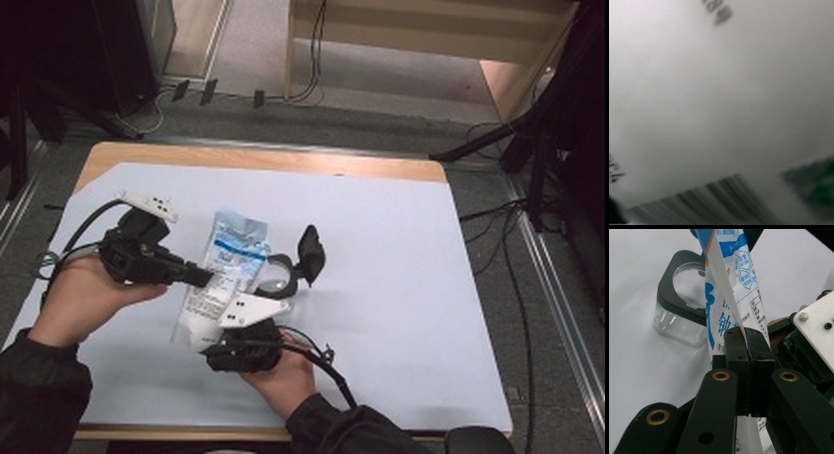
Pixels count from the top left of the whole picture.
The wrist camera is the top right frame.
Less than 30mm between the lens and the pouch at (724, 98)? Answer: No.
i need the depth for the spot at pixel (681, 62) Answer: 52mm.
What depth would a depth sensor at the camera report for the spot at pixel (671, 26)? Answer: 52mm.
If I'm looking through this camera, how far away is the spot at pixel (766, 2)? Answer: 48mm.
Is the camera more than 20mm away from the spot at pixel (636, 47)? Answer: Yes.
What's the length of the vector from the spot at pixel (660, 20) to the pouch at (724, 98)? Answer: 22mm.
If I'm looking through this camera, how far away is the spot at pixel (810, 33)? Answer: 47mm.
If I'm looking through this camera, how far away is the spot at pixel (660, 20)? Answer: 53mm.
